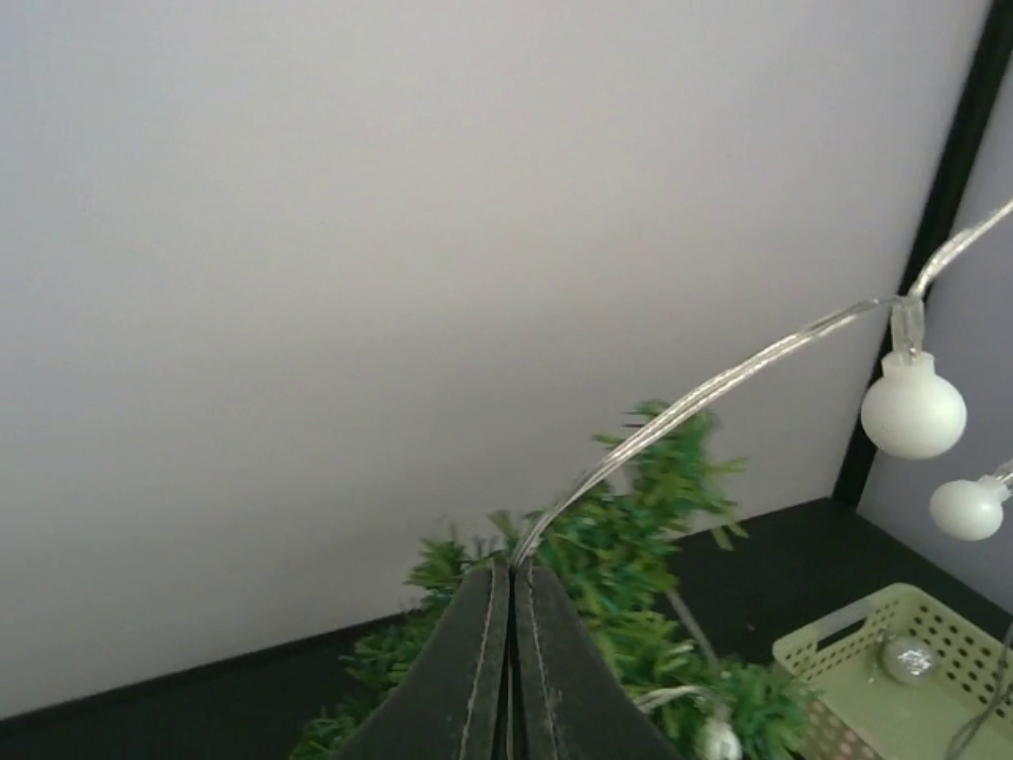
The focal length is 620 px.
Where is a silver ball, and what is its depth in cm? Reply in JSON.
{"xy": [909, 661], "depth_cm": 61.0}
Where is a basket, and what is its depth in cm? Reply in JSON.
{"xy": [880, 719], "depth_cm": 58.8}
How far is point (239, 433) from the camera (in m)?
0.553
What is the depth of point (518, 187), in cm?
56.3
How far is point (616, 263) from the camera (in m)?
0.638
